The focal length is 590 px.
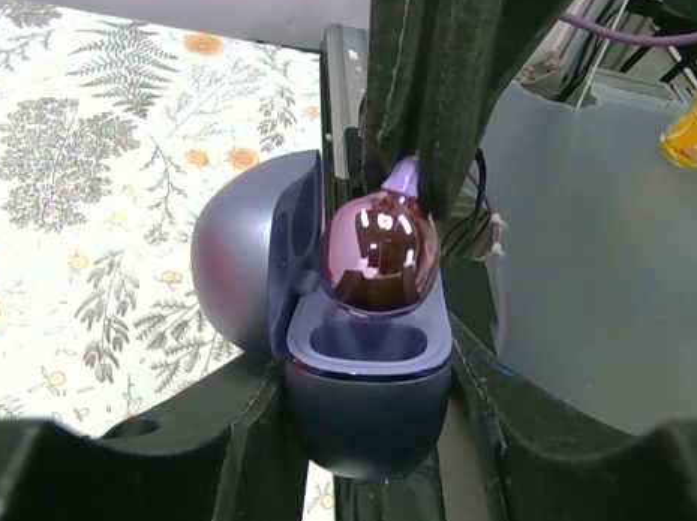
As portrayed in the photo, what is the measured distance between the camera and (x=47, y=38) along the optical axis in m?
0.564

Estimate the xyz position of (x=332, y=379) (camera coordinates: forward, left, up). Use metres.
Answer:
(0.086, 0.002, -0.017)

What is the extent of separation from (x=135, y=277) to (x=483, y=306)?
0.870 ft

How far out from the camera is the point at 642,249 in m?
0.571

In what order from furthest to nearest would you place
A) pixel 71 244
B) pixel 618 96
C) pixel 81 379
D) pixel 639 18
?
pixel 639 18, pixel 618 96, pixel 71 244, pixel 81 379

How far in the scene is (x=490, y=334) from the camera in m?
0.458

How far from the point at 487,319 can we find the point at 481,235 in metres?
0.090

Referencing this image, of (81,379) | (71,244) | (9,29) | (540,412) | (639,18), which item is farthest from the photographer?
(639,18)

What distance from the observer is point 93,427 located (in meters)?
0.348

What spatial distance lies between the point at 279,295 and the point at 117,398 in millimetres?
311

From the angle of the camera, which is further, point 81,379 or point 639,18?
point 639,18

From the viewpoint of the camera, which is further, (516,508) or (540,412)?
(540,412)

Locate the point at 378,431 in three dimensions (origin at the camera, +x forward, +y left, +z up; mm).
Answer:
(88, -5, -26)

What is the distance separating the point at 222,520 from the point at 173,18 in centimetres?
69.0

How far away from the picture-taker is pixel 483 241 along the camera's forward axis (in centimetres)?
51.9

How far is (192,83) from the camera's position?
0.572 meters

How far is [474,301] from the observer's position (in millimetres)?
474

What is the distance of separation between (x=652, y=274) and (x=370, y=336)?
0.539 meters

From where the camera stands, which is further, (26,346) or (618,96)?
(618,96)

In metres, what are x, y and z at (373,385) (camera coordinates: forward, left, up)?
(0.085, -0.004, -0.018)

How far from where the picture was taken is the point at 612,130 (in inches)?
27.51

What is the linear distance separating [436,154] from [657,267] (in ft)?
1.813

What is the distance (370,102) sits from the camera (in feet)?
0.290
